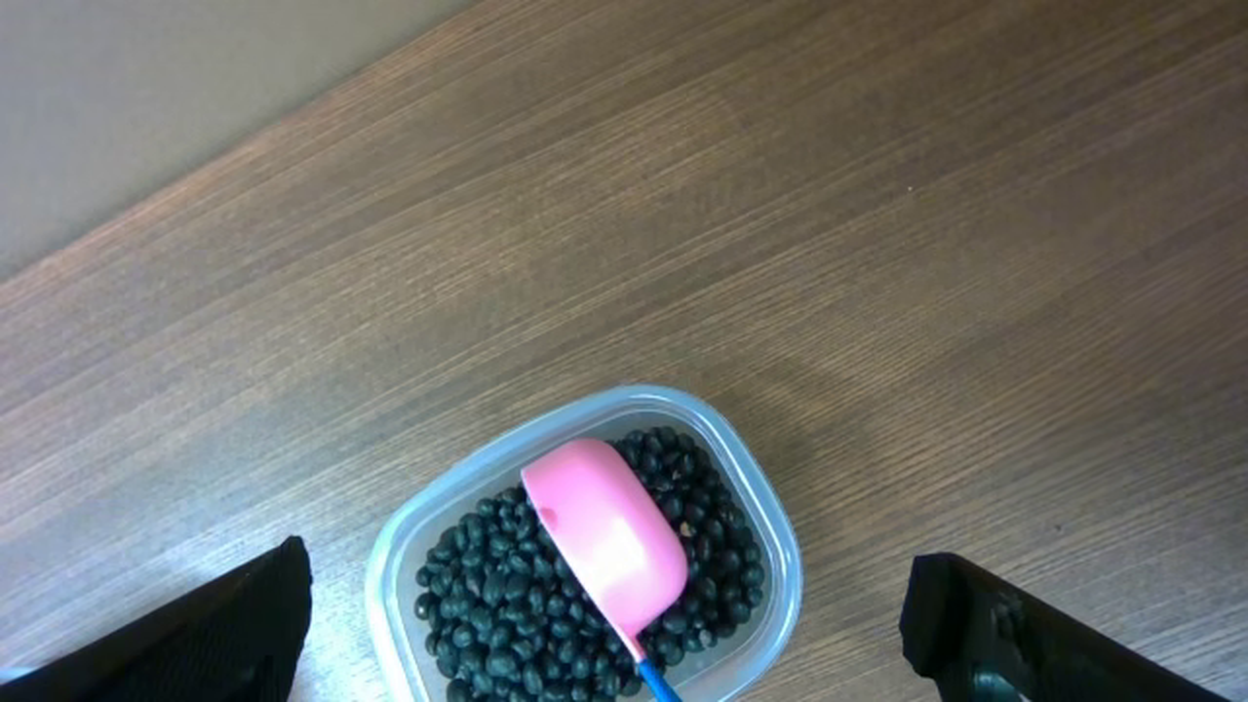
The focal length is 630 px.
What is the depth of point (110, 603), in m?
0.35
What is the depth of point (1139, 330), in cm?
28.3
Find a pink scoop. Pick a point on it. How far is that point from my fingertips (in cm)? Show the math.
Where the fingertips would meet: at (616, 582), depth ≈ 9.5 cm
Pink scoop: at (599, 515), depth ≈ 21.7 cm
Ahead = object depth - fingertip depth = 21.7 - 9.5 = 12.2 cm
Right of the fingertips ≈ -0.6 cm
Down from the fingertips ≈ 2.2 cm
Total distance = √(ahead² + right² + down²) = √(12.2² + (-0.6)² + 2.2²) = 12.4 cm
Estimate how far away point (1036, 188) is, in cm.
30.8
